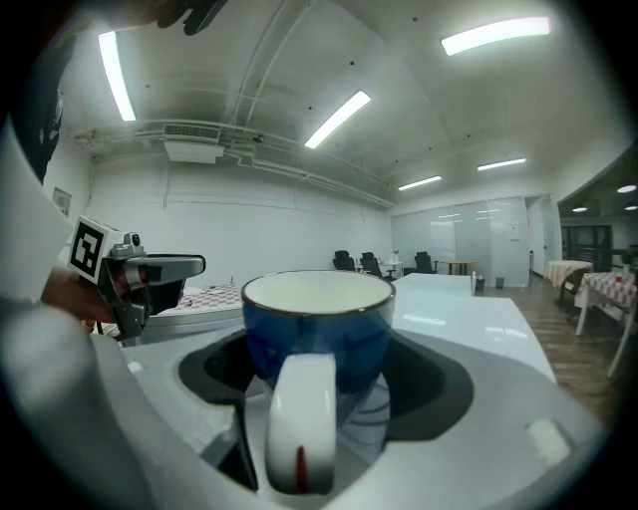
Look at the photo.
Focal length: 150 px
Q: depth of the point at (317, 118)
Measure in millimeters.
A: 2362 mm
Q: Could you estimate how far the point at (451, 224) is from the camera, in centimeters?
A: 382.6 cm
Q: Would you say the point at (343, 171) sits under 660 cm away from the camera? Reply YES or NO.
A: YES
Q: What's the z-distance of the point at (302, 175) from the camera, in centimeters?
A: 304.3 cm
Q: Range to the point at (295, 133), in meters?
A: 2.772 m
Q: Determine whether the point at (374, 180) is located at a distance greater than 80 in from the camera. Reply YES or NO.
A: YES
